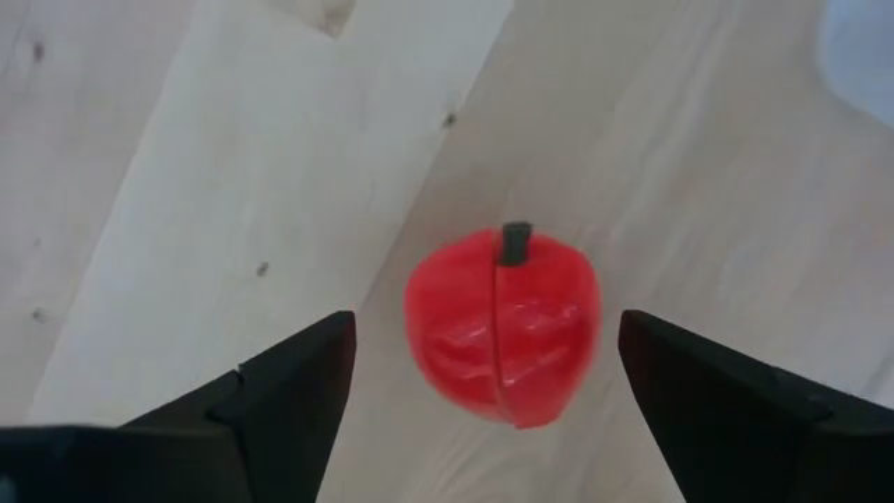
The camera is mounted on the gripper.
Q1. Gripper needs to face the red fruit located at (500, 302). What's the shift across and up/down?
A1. Right: 3 mm; up: 4 mm.

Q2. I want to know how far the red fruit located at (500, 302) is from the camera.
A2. 116 mm.

